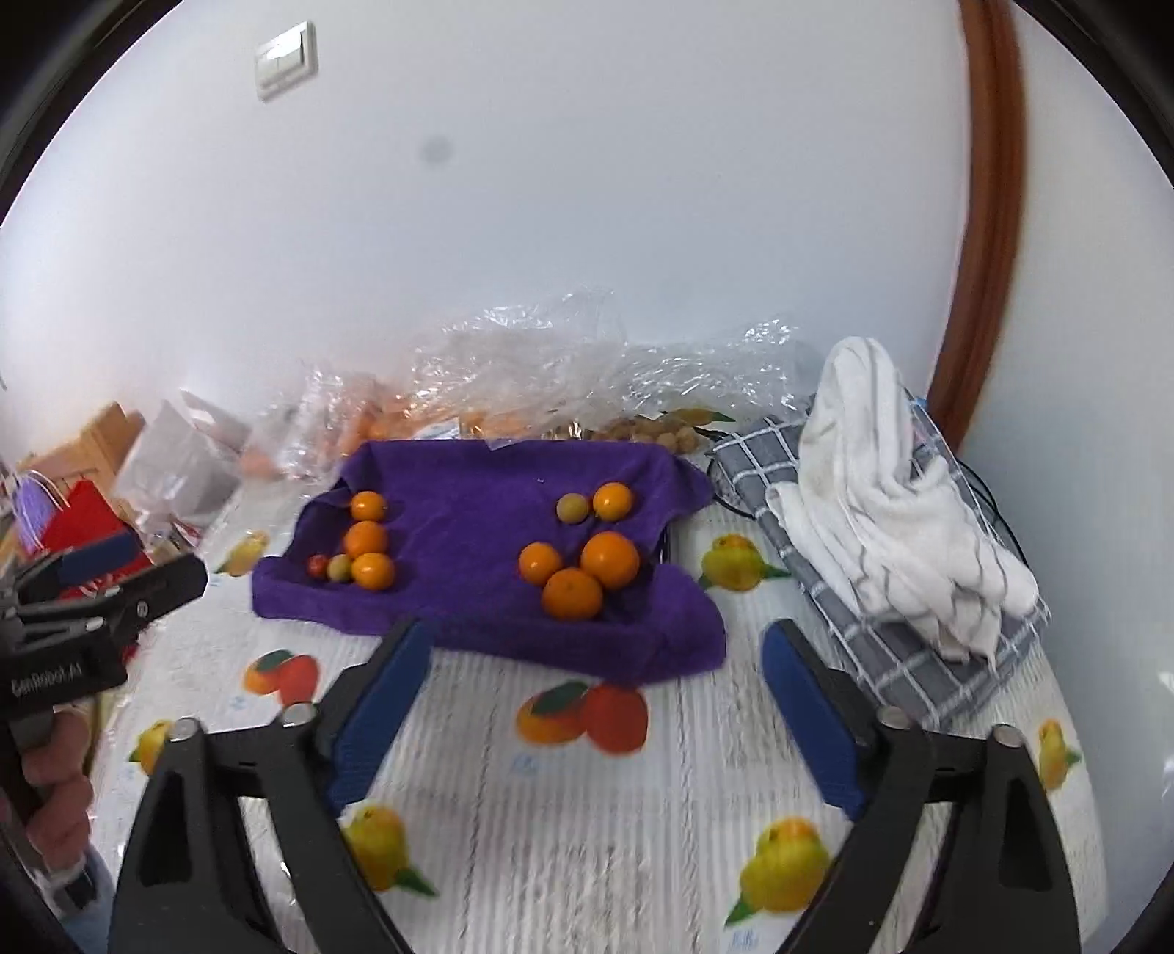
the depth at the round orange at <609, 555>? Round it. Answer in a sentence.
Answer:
The depth at the round orange at <609, 555> is 0.32 m.
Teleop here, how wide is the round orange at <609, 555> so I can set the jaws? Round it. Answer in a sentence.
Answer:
Measured across, the round orange at <609, 555> comes to 0.04 m.
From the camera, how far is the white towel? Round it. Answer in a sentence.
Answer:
Measured from the camera, the white towel is 0.26 m away.
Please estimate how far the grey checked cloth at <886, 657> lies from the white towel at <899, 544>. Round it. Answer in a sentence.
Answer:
In the real scene, the grey checked cloth at <886, 657> and the white towel at <899, 544> are separated by 0.08 m, point to point.
